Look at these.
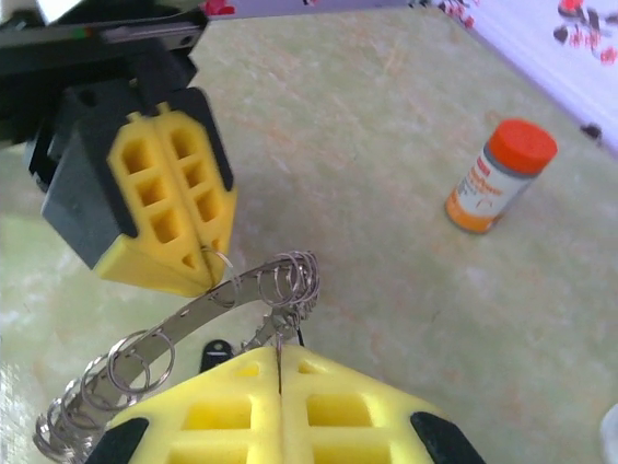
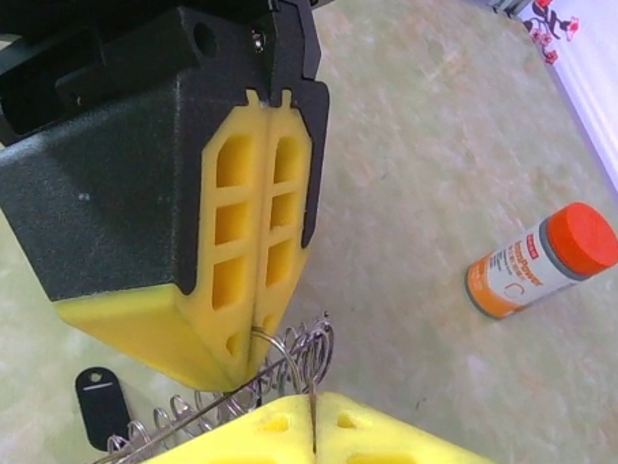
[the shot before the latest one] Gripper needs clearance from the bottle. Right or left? Left.
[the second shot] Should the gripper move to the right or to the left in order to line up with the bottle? Right.
